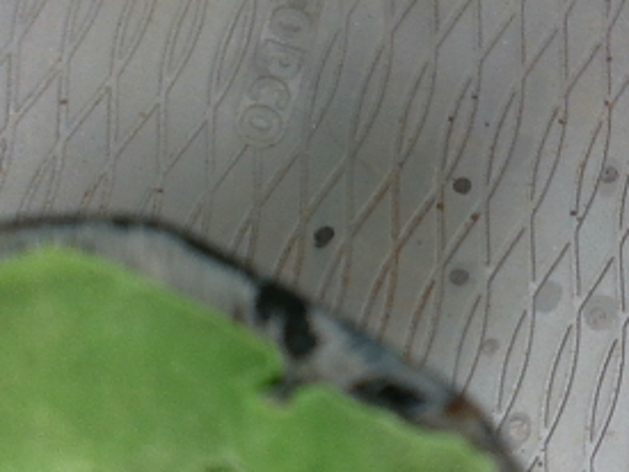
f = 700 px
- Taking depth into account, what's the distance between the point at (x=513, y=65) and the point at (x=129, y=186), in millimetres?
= 83
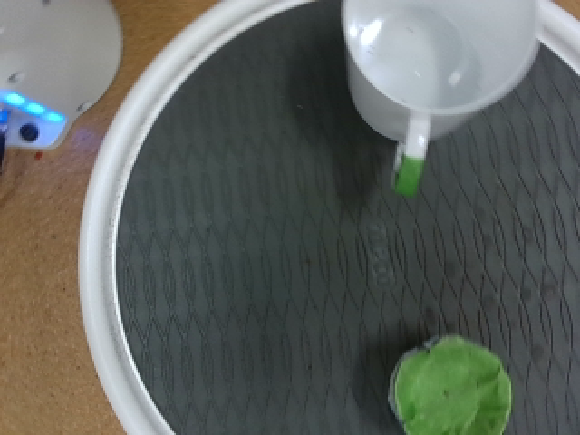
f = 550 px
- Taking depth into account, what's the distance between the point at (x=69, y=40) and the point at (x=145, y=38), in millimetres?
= 77
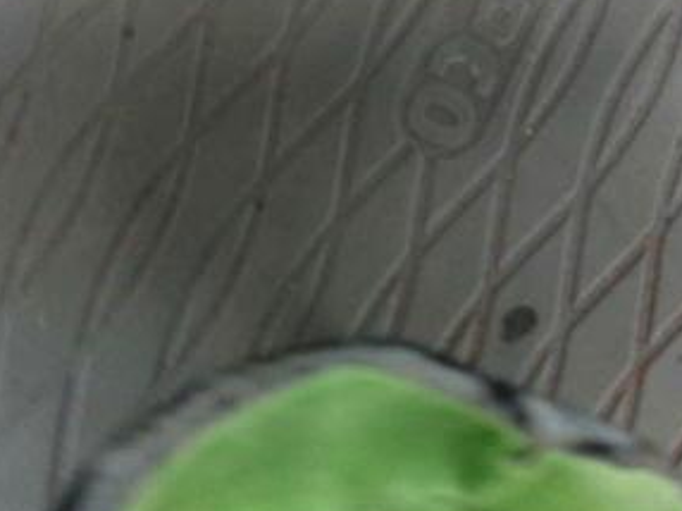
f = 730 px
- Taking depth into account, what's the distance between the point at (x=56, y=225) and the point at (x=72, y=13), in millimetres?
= 25
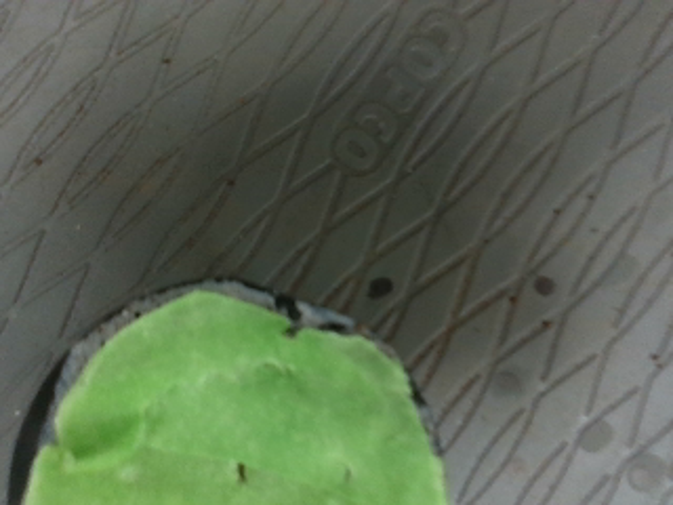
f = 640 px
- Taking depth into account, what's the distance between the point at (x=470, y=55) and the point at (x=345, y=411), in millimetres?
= 75
